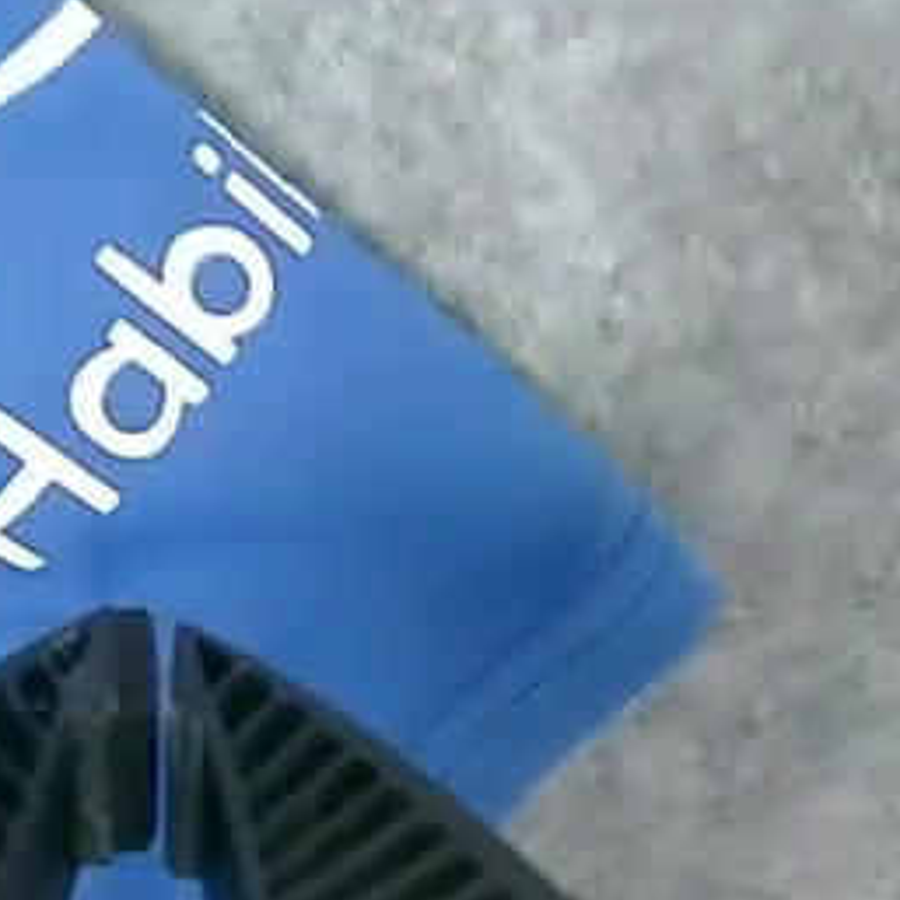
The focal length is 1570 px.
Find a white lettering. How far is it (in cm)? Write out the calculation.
Position in the image: (110, 386)
Edges: (85, 362), (177, 433)
Apparent span = sqrt((177 - 85)^2 + (433 - 362)^2) = 116 px
True span: about 1.5 cm
Depth = focal length * true span / apparent span = 1570 * 1.5 / 116 = 20.3 cm
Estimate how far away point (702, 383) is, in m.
0.217
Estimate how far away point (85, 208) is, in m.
0.191
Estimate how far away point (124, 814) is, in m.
0.124
